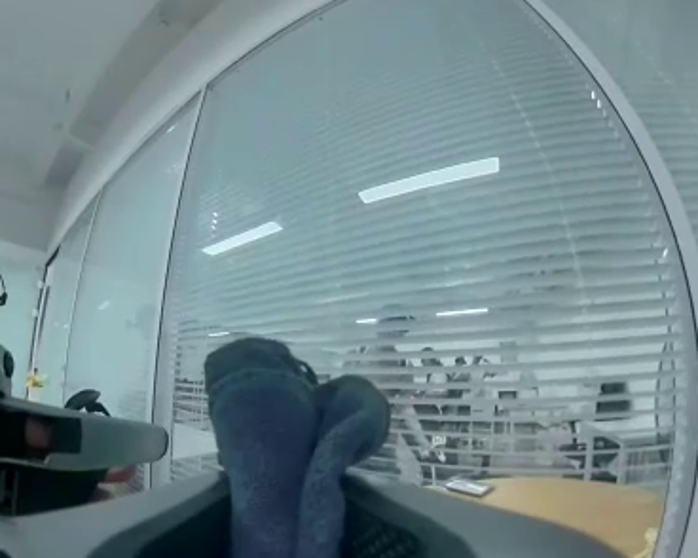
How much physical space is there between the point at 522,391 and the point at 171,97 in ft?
5.403

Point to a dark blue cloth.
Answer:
[275,418]

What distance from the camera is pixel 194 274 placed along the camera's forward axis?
2.208 ft

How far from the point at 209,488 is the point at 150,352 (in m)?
0.794

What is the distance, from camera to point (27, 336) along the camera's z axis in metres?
1.765

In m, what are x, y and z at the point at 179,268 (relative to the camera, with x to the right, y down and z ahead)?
(-0.465, -0.042, 0.710)

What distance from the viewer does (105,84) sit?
5.153ft

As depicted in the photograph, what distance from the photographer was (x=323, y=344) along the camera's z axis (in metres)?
0.466

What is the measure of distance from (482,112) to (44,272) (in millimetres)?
3751

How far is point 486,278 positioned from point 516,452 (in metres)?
0.229

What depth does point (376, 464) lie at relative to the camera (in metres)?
0.370

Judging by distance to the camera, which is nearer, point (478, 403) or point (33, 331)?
point (478, 403)

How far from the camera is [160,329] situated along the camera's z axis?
66.9 cm

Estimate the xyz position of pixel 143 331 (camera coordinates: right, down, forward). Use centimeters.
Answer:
(-61.1, 14.1, 70.7)

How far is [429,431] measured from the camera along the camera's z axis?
0.360 m

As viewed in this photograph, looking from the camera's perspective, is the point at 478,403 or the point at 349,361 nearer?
the point at 478,403

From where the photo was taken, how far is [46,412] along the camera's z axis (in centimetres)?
7.4
